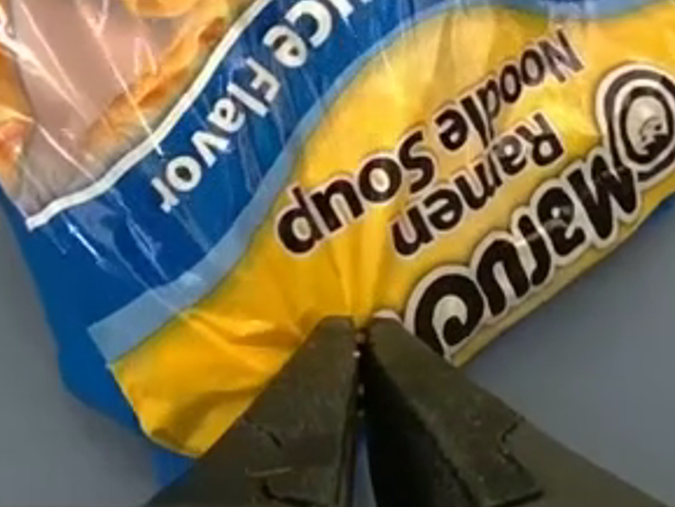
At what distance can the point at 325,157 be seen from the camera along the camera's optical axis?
0.370 ft

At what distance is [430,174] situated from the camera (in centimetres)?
11.5

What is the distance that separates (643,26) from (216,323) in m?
0.086

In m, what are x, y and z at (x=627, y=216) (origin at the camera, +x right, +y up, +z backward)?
(0.045, 0.006, -0.121)

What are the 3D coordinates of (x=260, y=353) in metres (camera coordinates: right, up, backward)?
(-0.011, -0.014, -0.106)

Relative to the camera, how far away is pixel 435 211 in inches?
4.49

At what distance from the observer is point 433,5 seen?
0.119 m

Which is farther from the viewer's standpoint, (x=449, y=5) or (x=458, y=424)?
(x=449, y=5)

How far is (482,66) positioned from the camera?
0.119 metres

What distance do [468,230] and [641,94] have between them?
0.124 feet

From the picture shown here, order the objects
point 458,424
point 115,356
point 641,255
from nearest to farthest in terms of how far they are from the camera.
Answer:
point 458,424 → point 115,356 → point 641,255

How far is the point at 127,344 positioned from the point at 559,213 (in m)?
0.067

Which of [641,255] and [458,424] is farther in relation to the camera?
[641,255]

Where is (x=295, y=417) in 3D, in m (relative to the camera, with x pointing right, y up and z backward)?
(-0.004, -0.016, -0.076)

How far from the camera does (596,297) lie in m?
0.125

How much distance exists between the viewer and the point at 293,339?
0.354 feet

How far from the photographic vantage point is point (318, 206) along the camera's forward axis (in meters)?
0.111

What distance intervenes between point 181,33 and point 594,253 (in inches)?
2.85

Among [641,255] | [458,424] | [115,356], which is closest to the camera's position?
[458,424]

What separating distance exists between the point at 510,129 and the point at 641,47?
0.094ft

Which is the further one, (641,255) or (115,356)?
(641,255)

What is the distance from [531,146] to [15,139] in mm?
78

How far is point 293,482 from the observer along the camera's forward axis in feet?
0.207
